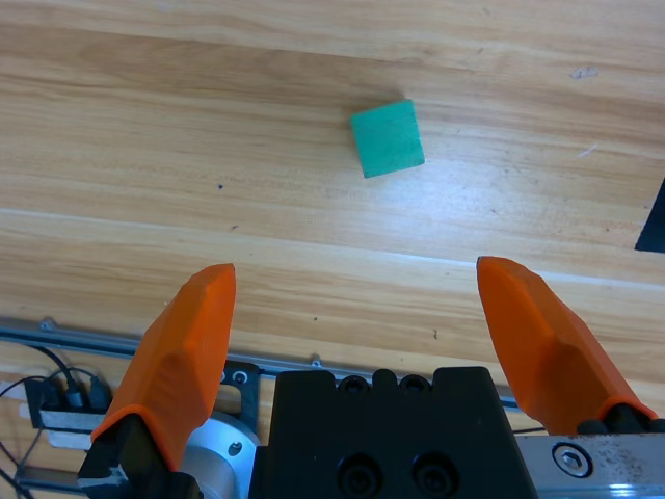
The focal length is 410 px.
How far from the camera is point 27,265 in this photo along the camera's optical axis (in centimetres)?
36.3

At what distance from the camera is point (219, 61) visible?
0.948ft

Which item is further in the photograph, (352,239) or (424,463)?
(352,239)

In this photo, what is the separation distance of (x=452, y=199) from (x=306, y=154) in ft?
0.381

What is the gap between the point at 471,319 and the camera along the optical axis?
34.8cm

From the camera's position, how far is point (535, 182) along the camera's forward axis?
30.2 cm

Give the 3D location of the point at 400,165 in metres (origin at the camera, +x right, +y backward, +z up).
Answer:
(0.045, -0.265, 0.056)

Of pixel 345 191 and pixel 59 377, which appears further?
pixel 59 377

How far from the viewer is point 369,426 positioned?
68 millimetres

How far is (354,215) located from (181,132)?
5.78 inches

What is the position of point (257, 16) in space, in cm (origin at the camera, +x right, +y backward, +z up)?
(-5.1, -27.6, 16.1)

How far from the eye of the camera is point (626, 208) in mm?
303

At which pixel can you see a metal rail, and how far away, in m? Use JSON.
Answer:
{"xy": [62, 337], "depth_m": 0.380}

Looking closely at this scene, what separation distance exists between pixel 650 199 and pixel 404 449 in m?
0.333

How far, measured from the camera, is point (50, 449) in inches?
17.80

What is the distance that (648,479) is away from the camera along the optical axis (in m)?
0.063

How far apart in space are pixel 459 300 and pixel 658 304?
15.9 cm

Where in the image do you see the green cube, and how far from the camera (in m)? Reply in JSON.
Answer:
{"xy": [387, 138], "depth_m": 0.259}

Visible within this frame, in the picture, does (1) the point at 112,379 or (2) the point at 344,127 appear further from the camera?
(1) the point at 112,379
